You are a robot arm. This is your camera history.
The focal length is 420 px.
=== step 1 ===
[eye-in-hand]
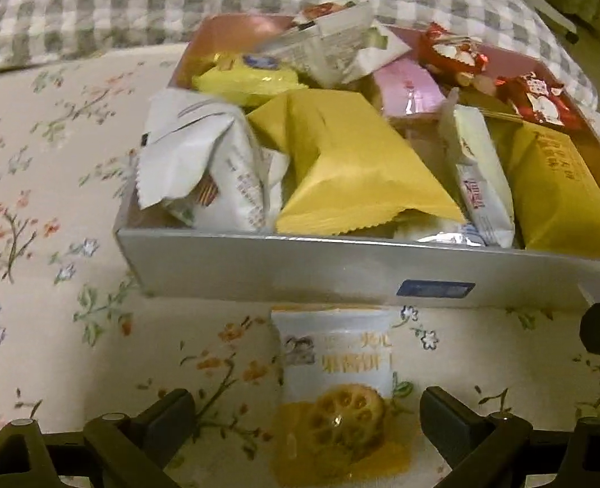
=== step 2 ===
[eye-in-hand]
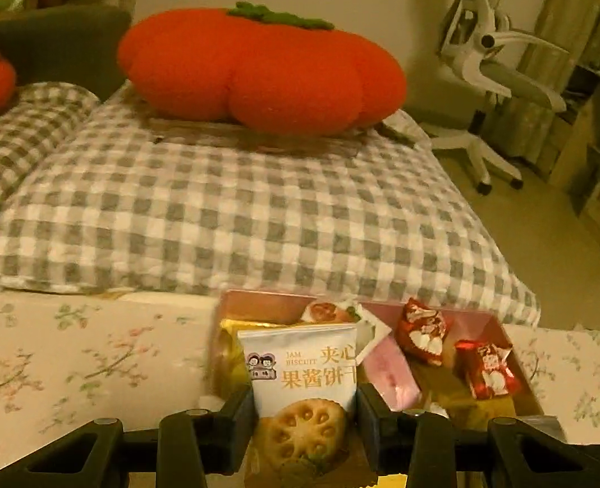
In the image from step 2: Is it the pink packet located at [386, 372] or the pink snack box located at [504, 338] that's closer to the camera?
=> The pink packet
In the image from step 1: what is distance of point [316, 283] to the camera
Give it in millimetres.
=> 167 mm
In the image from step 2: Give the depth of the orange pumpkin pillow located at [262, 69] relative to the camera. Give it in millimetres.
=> 393 mm
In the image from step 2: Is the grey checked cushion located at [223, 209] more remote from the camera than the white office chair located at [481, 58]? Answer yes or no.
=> No
